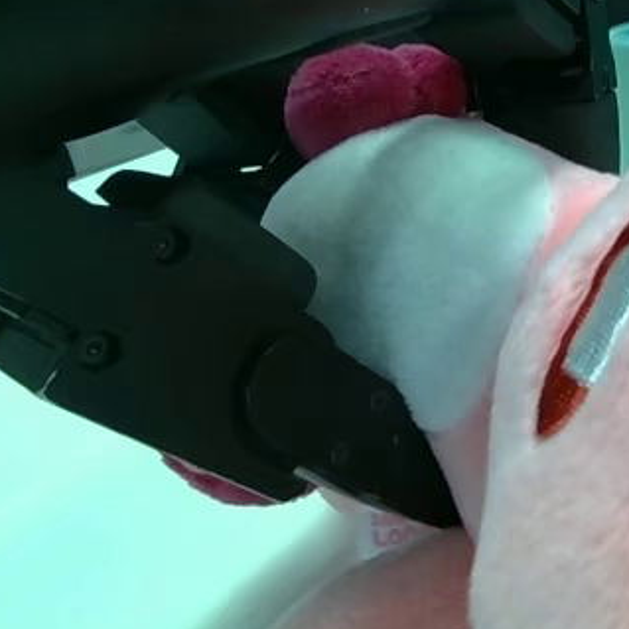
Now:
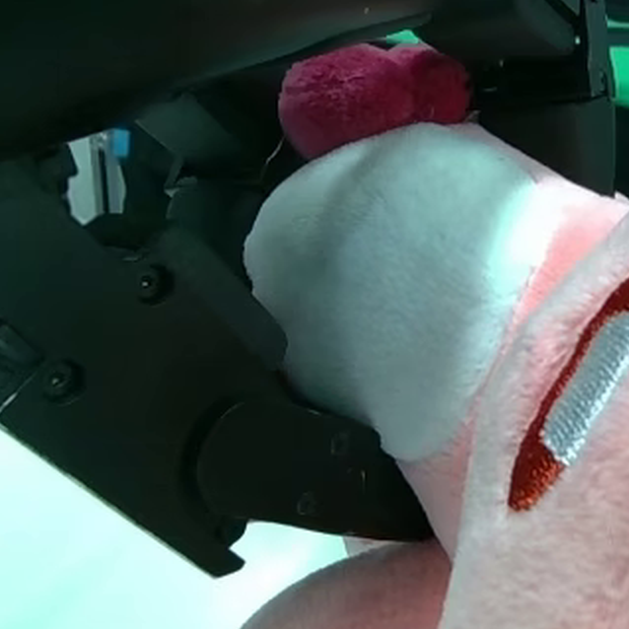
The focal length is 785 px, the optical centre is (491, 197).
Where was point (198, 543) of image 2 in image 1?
on the gripper
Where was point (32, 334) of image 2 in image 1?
on the gripper
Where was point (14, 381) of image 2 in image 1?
on the gripper
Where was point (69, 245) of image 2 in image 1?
on the gripper
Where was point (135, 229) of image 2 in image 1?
on the gripper
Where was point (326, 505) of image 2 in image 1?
on the gripper
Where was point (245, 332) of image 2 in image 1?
on the gripper
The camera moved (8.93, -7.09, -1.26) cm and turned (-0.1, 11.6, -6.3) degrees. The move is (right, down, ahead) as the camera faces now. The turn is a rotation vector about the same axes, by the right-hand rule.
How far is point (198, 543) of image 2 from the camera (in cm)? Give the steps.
Match in image 1: it moves with the camera, so can't triangulate
Estimated depth ≈ 8.5 cm
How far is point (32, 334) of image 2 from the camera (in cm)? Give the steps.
Match in image 1: it moves with the camera, so can't triangulate
Estimated depth ≈ 7.4 cm
